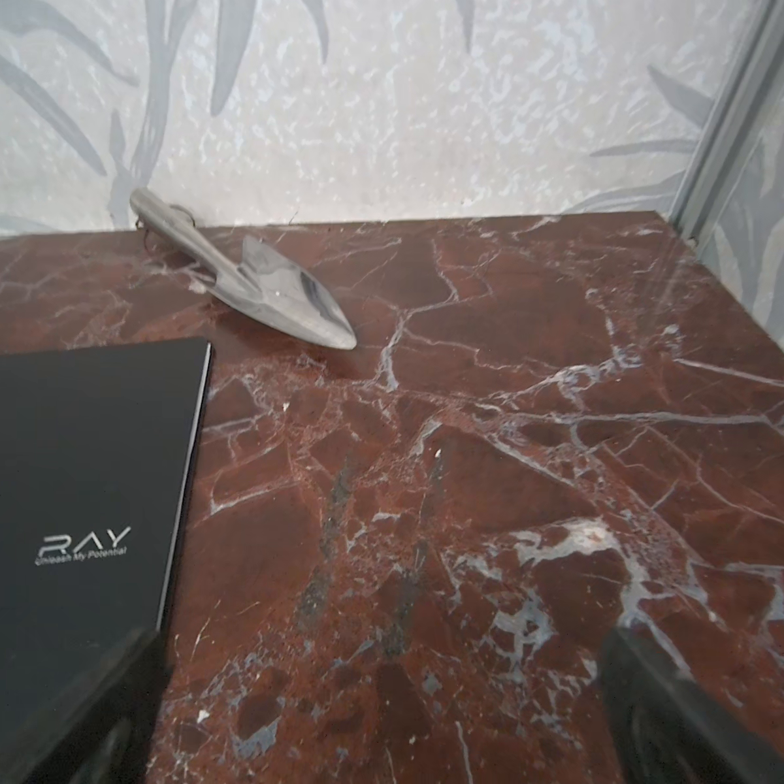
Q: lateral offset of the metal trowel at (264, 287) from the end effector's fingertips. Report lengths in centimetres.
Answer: left: 8.4
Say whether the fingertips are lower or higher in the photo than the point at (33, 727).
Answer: higher
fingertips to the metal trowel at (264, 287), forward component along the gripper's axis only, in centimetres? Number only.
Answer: 28.0
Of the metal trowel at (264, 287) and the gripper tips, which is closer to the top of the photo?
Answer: the metal trowel at (264, 287)
